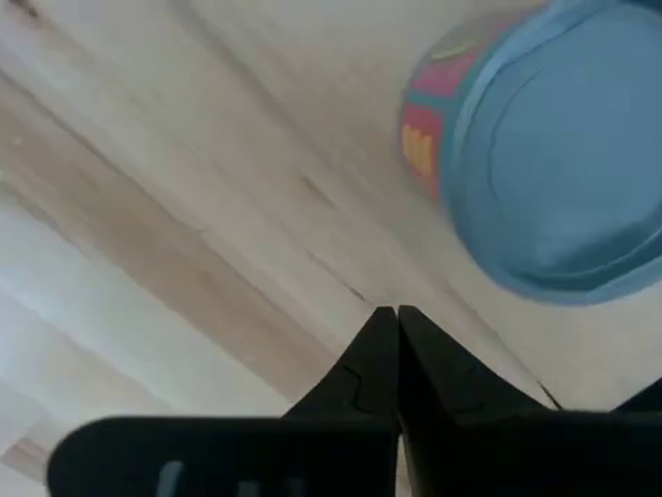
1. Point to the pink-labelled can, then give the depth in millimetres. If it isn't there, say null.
(600, 138), 96 millimeters
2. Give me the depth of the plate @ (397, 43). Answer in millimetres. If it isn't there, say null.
null
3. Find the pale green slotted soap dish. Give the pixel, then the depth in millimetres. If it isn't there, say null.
null
